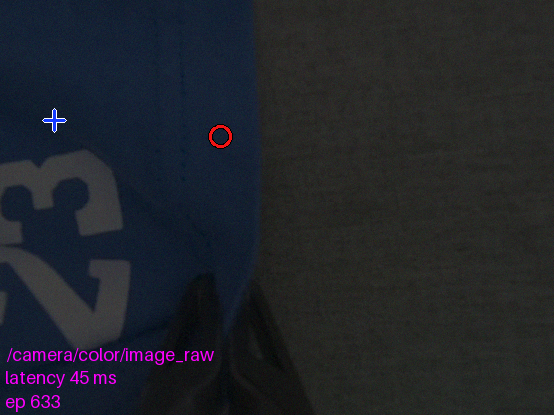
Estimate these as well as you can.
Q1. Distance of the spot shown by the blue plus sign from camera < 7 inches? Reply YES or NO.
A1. YES.

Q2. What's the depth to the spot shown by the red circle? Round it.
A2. Approx. 4 inches.

